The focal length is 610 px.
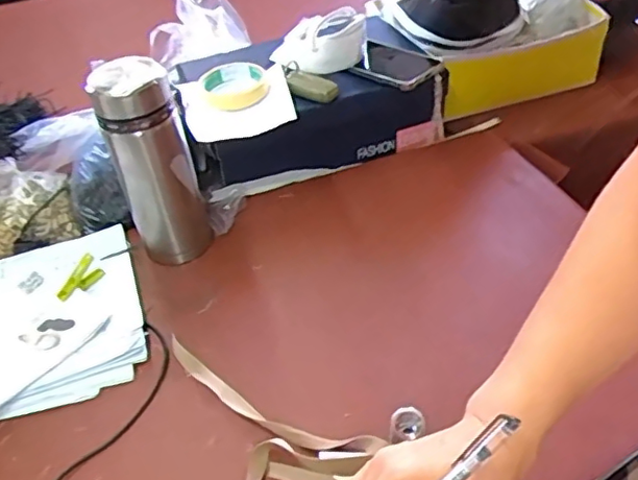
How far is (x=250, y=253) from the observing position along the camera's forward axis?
2.342ft

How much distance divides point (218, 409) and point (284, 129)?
1.086ft

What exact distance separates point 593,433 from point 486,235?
25.5cm

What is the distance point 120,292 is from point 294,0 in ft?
2.910

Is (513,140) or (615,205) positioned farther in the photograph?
(513,140)

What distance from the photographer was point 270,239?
0.734 m

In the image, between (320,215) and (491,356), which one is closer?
(491,356)

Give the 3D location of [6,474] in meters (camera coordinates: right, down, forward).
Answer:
(-0.277, 0.208, 0.545)

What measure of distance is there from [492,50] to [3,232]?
0.677m

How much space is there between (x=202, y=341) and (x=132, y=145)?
8.27 inches

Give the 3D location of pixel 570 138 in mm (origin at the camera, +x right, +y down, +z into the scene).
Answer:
(360, -145, 879)

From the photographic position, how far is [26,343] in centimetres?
64.2

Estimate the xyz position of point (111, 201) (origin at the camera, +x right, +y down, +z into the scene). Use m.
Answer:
(-0.259, -0.047, 0.765)

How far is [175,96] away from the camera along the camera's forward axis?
62.2cm

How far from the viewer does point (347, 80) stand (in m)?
0.774

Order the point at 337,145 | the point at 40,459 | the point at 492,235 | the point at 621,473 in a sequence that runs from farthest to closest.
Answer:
the point at 337,145 → the point at 492,235 → the point at 40,459 → the point at 621,473

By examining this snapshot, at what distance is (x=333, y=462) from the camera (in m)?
0.499

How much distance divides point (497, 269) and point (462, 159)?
8.45 inches

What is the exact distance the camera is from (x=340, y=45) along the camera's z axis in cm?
76.0

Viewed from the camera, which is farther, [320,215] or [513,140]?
[513,140]

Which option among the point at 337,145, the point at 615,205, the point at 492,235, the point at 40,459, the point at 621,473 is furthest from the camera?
the point at 337,145

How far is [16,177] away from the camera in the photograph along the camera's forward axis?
2.647 feet

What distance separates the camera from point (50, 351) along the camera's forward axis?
628 mm
